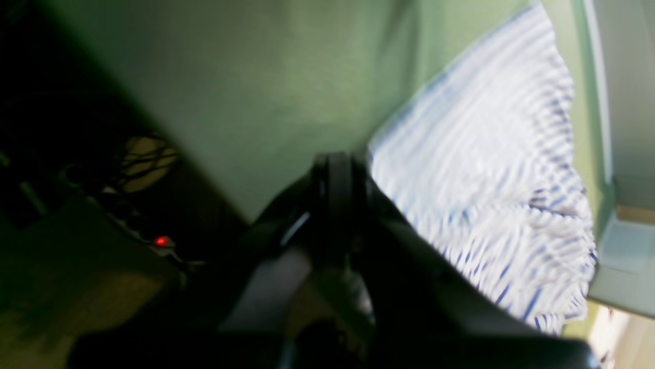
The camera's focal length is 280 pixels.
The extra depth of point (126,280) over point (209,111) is 59.9 cm.
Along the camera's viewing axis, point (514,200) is 40.1 cm out.
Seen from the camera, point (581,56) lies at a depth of 49.8 cm.
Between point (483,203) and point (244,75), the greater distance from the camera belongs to point (483,203).
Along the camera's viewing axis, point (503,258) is 40.1 cm out.
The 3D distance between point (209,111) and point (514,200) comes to 41.4 cm.
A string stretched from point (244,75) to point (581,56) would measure 62.1 cm.
